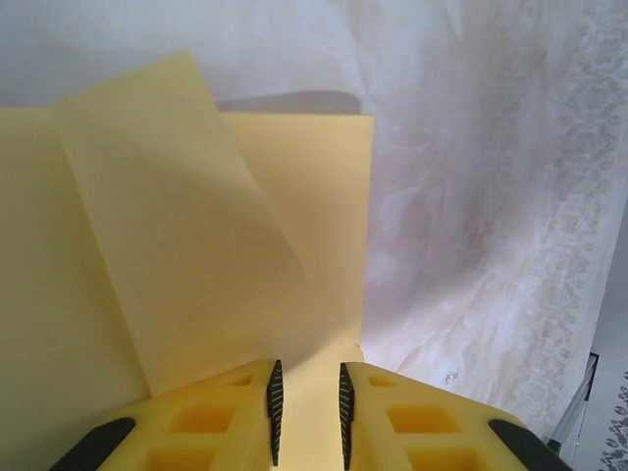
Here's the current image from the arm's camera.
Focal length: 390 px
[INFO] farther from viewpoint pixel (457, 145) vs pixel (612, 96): Pixel (612, 96)
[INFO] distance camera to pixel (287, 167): 82 millimetres
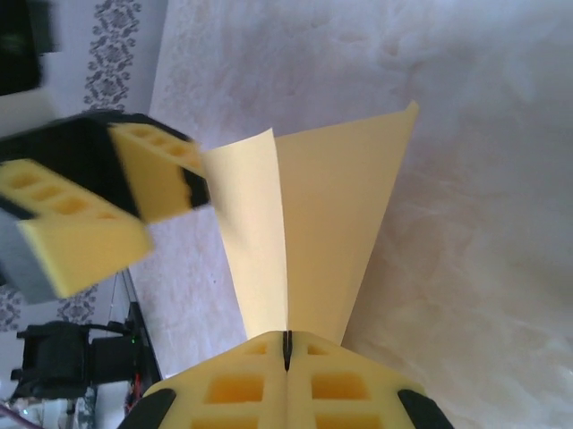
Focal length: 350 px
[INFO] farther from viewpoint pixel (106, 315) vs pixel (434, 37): Pixel (106, 315)
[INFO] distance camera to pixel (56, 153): 170 millimetres
